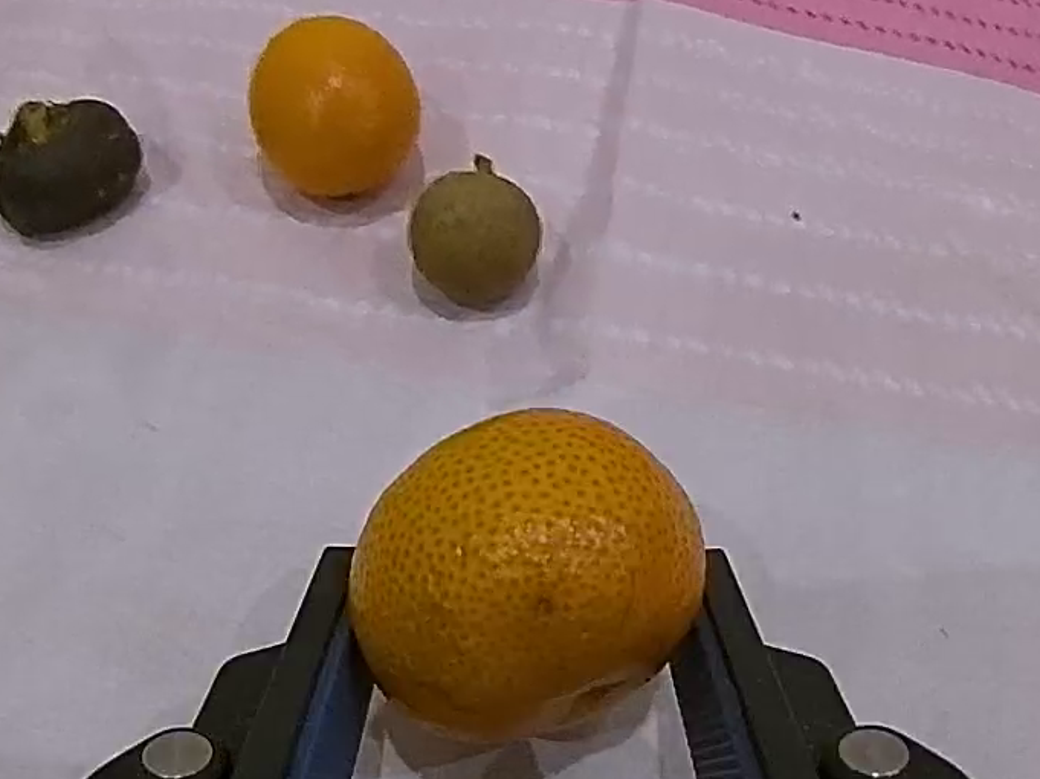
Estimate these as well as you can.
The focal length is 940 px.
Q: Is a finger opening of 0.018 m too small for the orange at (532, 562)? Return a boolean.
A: true
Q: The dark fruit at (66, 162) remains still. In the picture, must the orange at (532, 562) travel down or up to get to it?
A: up
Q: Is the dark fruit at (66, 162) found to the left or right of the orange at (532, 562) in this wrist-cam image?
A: left
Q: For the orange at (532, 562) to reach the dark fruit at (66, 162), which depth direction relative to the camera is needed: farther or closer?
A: farther
